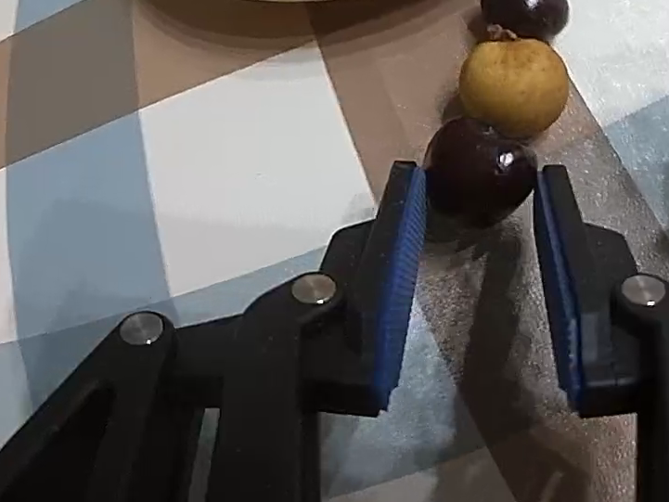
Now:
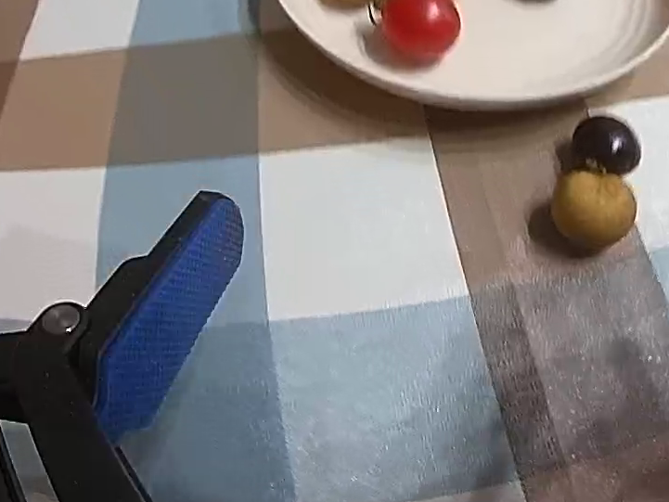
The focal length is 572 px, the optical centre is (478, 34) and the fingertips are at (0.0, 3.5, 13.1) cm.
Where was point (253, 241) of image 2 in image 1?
[144, 206]
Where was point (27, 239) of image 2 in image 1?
out of view
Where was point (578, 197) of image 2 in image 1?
[482, 74]
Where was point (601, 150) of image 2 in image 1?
[514, 12]
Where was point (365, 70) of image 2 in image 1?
out of view
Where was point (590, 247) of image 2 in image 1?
[513, 133]
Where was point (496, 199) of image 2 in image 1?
[401, 95]
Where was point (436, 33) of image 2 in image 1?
out of view
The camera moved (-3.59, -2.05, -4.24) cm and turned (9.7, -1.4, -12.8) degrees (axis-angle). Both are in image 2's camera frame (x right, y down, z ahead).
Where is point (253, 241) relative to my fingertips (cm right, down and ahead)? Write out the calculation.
Match in image 1: (144, 206)
Lens distortion: too large to triangulate
Depth by eye ≈ 19.9 cm
Right of the camera ≈ -8.7 cm
Down from the camera ≈ 8.1 cm
Offset = (right, down, depth) − fingertips = (-8.7, 8.1, 19.9) − (0.0, 3.5, 13.1) = (-8.7, 4.6, 6.8) cm
Is that point where the fingertips would close? no
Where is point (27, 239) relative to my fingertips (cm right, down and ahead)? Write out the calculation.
Match in image 1: out of view, so can't triangulate
Depth by eye ≈ 17.8 cm
Right of the camera ≈ -19.6 cm
Down from the camera ≈ 9.0 cm
Offset = (right, down, depth) − fingertips = (-19.6, 9.0, 17.8) − (0.0, 3.5, 13.1) = (-19.6, 5.5, 4.7) cm
Is that point where the fingertips would close? no
